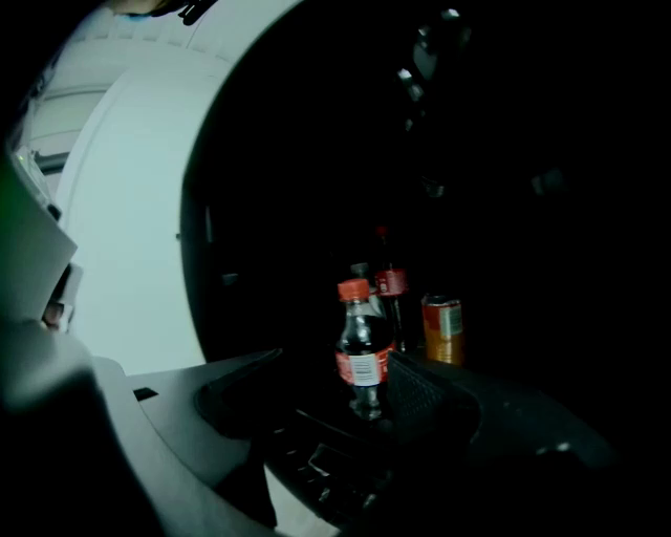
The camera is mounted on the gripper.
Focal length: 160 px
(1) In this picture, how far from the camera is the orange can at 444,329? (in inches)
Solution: The orange can at 444,329 sits about 7 inches away.
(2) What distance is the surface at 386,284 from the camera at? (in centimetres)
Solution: I'd say 26 centimetres.
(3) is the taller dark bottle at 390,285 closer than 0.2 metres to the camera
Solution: No.
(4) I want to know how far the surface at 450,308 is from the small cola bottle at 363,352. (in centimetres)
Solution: Around 13 centimetres.
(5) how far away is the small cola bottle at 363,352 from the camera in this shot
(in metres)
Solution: About 0.13 metres from the camera.
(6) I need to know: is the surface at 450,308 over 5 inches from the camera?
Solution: Yes.
